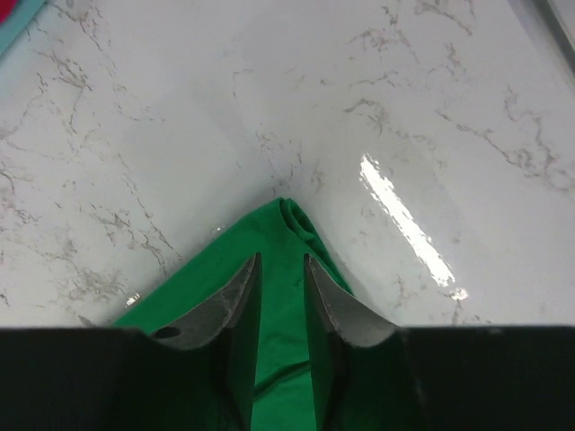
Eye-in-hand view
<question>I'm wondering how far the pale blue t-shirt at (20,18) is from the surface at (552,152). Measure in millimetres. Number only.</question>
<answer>255</answer>
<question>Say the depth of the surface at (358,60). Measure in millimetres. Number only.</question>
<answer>158</answer>
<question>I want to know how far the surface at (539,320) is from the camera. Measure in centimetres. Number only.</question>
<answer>18</answer>
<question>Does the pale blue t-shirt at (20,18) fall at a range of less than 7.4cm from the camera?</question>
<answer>no</answer>
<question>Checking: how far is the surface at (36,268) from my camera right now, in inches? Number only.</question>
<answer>8</answer>
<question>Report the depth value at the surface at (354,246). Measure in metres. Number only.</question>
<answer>0.18</answer>
